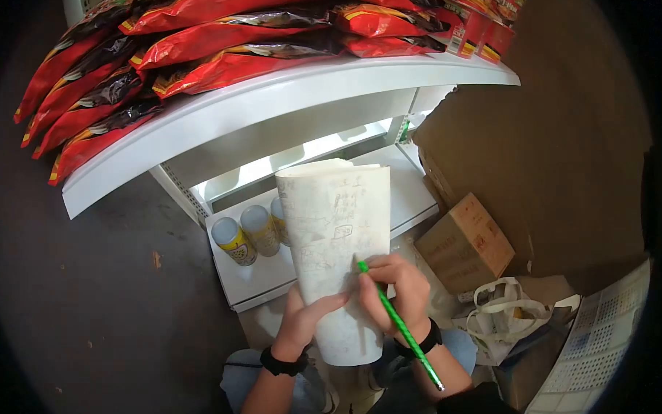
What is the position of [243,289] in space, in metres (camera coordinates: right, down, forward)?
(-0.268, 0.259, 0.619)

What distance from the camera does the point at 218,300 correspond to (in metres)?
0.55

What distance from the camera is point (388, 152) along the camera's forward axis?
0.93 meters

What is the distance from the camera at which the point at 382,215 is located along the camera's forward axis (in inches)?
8.81

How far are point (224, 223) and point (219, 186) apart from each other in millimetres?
365

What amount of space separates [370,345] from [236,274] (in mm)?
509

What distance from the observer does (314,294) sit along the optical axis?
0.23 meters

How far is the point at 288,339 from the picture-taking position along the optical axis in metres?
0.23

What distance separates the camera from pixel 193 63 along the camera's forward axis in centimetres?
15.7

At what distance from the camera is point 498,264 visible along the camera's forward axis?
1.774ft

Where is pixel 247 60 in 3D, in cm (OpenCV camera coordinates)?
(-7.2, -13.0, 15.5)

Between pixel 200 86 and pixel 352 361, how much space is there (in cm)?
39.7

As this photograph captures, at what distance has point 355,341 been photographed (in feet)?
0.87

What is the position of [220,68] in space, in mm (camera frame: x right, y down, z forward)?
(-93, -119, 147)

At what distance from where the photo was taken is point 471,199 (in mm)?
634
